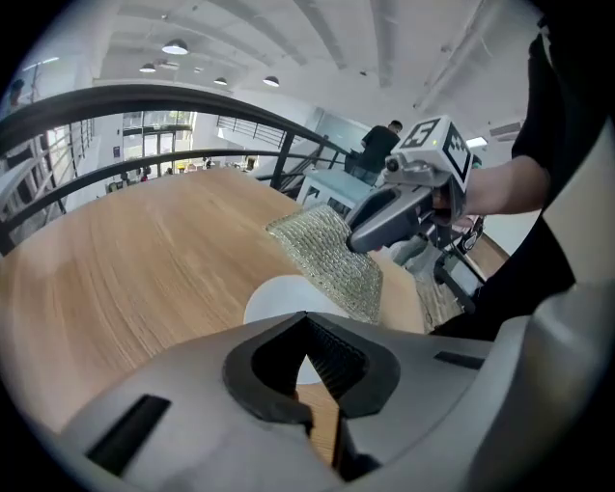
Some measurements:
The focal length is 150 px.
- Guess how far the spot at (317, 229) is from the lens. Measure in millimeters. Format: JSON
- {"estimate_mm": 135}
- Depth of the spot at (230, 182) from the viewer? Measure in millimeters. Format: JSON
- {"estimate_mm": 427}
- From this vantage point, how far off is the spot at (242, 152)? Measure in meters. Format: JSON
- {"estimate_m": 0.682}
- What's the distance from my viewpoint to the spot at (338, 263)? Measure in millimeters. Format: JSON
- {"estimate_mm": 135}
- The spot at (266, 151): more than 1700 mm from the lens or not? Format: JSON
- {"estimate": false}
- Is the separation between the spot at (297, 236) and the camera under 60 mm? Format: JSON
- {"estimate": false}
